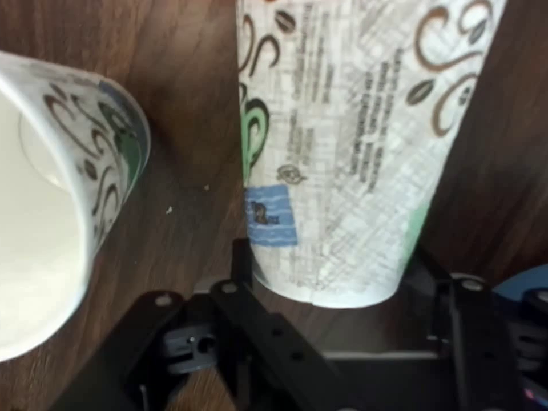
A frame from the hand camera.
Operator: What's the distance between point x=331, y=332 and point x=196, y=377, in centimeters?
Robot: 8.8 centimetres.
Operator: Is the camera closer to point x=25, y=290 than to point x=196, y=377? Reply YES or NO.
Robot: YES.
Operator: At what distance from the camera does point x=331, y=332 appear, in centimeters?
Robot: 24.6 centimetres.
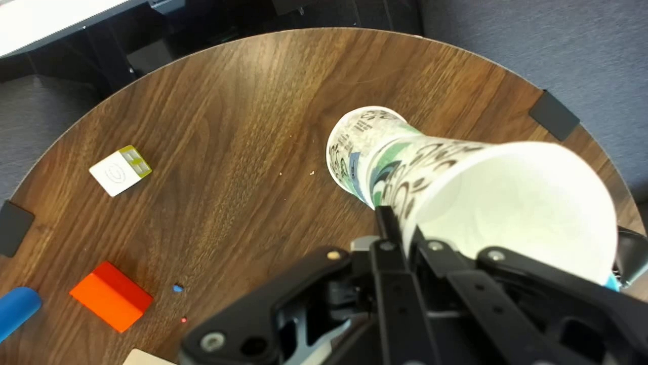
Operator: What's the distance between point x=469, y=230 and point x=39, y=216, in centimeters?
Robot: 36.9 centimetres.
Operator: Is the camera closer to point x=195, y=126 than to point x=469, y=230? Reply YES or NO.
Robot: NO.
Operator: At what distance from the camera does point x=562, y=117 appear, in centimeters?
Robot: 36.2 centimetres.
